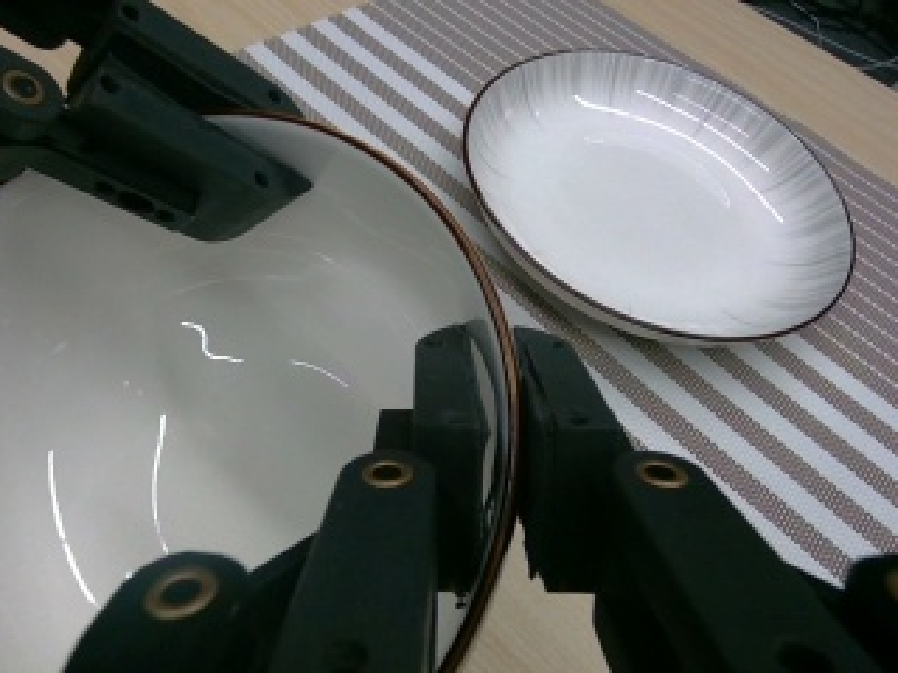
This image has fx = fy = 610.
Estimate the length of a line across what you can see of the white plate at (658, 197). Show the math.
True span: about 17.7 cm
Edge pixels: (472, 109), (841, 293)
Apparent span = sqrt((841 - 472)^2 + (293 - 109)^2) = 412 px
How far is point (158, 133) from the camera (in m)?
0.089
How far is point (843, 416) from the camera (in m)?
0.257
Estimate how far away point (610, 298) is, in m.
0.260
